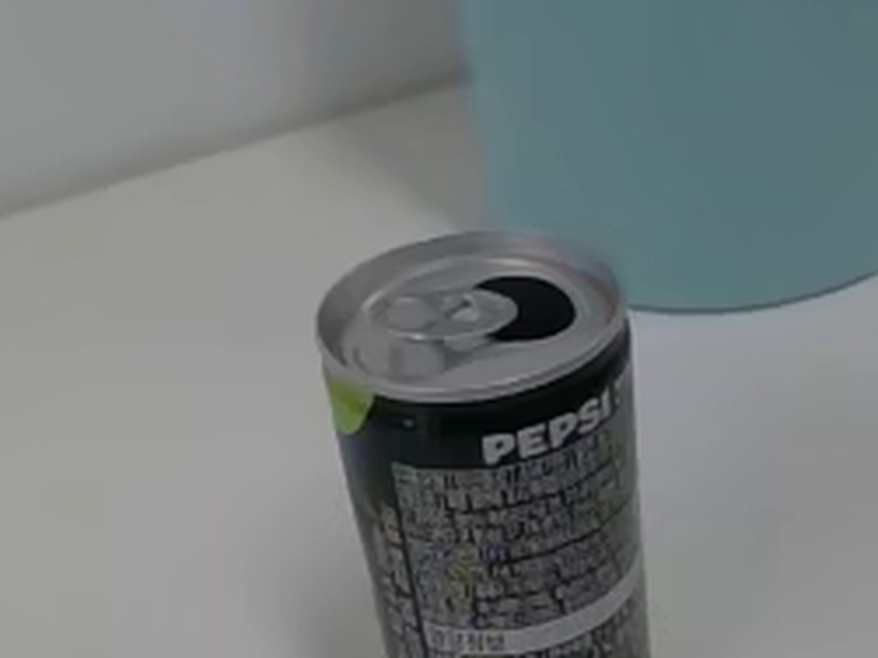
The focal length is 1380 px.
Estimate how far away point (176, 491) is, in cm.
37.5
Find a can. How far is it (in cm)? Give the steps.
Pixel: (494, 544)
Opposite edges: (364, 552), (637, 494)
Size in the image = √((637 - 364)² + (552 - 494)²) = 279 px
Actual size ≈ 4.9 cm
Depth = focal length · actual size / size in the image = 1380 · 4.9 / 279 = 24.2 cm
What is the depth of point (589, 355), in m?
0.219
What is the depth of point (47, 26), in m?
0.498
